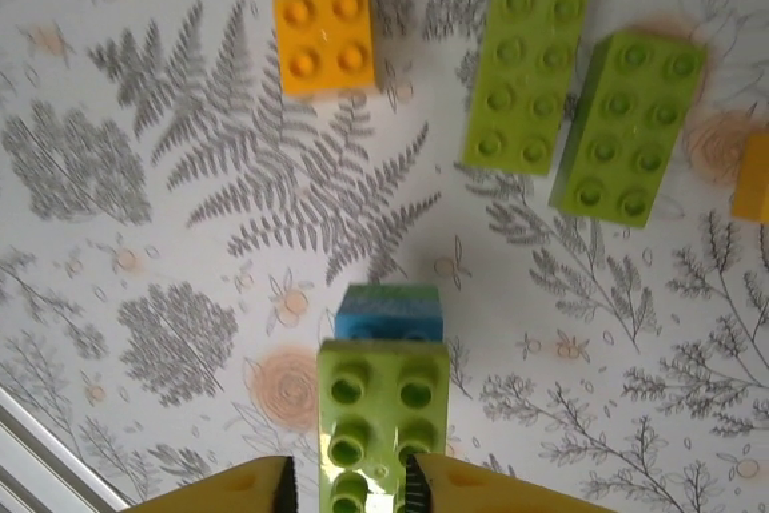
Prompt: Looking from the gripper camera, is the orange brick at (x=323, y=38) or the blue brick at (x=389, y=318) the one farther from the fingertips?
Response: the orange brick

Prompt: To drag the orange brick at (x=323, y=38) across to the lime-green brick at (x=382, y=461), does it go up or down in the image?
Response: down

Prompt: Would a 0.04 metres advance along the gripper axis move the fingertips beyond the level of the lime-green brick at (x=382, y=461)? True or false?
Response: true

